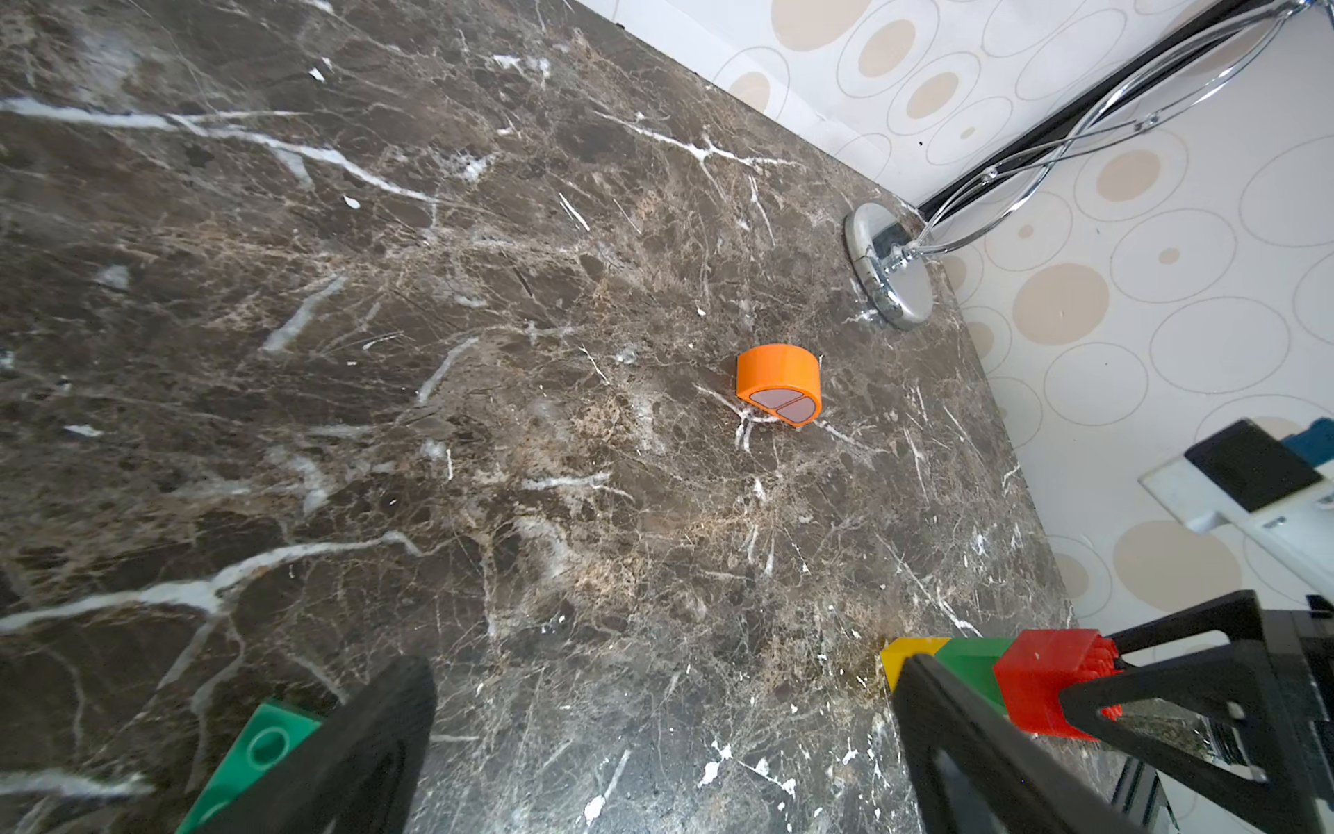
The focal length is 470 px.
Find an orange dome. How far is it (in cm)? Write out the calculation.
Pixel: (779, 379)
Edges: (736, 385), (820, 385)
Apparent span = 820 − 736 = 84 px
Real span ≈ 5.6 cm
Depth = focal length × real span / apparent span = 470 × 5.6 / 84 = 31.3 cm
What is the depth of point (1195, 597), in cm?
55.0
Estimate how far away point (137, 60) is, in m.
0.18
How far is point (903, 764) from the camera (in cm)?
30.8
